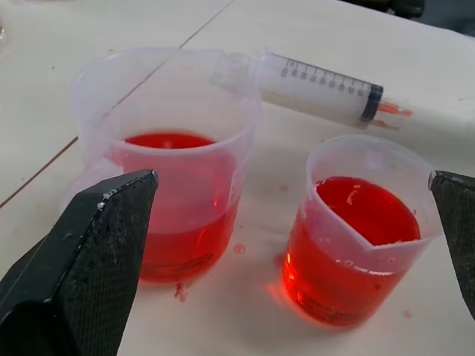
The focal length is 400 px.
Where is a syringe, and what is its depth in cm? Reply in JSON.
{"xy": [321, 89], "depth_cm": 38.5}
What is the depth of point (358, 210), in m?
0.234
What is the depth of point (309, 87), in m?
0.386
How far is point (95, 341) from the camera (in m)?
0.065
